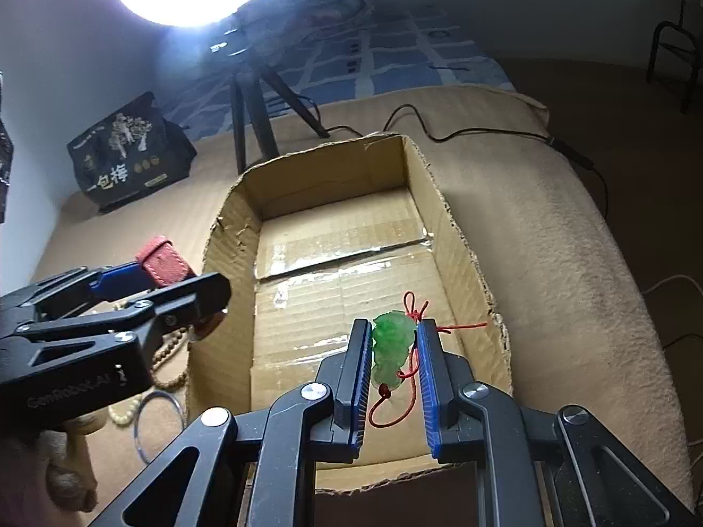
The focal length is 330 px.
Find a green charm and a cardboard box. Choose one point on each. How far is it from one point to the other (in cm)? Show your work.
Green charm: at (393, 333), depth ≈ 11.9 cm
Cardboard box: at (322, 238), depth ≈ 28.7 cm
Gap in the image plane ≈ 7.5 cm
Depth gap = 28.7 - 11.9 = 16.8 cm
Total distance = √(gap in the image plane² + depth gap²) = √(7.5² + 16.8²) = 18.4 cm
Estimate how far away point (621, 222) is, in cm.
66.3
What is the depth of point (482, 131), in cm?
37.9
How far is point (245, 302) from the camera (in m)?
0.24
